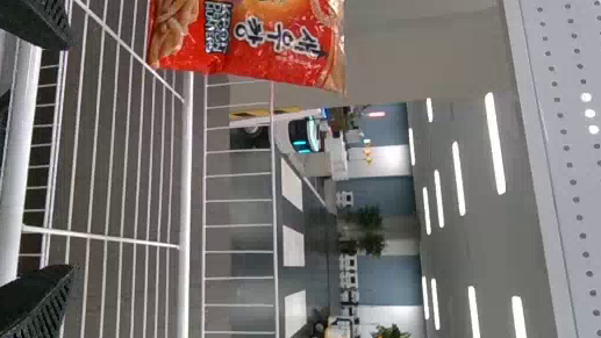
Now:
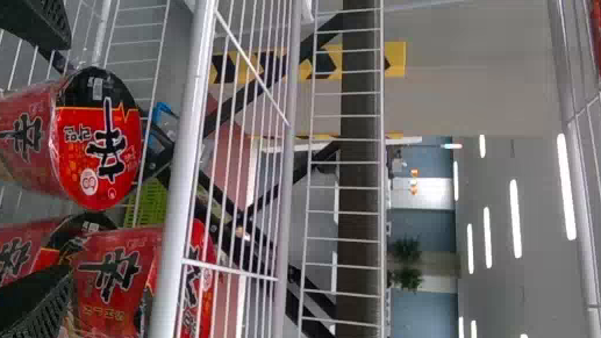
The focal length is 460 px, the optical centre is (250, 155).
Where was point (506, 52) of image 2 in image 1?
[448, 16]
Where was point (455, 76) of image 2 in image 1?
[401, 41]
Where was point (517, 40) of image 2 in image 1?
[458, 3]
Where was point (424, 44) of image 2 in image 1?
[371, 12]
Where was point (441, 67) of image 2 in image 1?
[387, 34]
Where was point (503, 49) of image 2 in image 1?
[445, 13]
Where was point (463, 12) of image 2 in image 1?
out of view
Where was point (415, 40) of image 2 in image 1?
[361, 8]
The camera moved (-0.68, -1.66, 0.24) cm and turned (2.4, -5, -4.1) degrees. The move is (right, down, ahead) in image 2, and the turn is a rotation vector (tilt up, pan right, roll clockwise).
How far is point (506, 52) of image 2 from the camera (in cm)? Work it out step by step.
In image 1: (448, 16)
Lens distortion: small
Corrected for the turn = (448, 16) rotated by (-2.4, 5, 4.1) degrees = (504, 48)
Disparity in y = 48 − 52 = -4 px, too small to triangulate
Estimated depth ≈ 145.6 cm
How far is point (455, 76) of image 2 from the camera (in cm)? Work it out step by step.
In image 1: (401, 41)
Lens distortion: small
Corrected for the turn = (401, 41) rotated by (-2.4, 5, 4.1) degrees = (453, 71)
Disparity in y = 71 − 76 = -5 px, too small to triangulate
Estimated depth ≈ 157.3 cm
